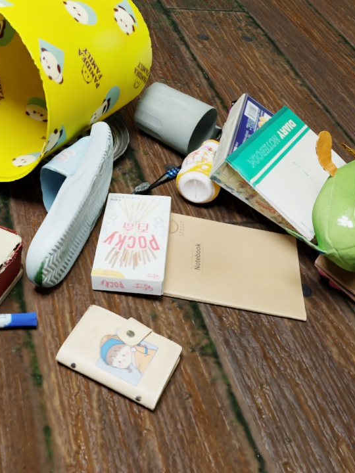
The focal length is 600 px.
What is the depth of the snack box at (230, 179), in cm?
86.2
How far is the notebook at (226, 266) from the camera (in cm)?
77.6
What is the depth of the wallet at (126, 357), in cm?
64.4
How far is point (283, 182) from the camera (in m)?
0.823
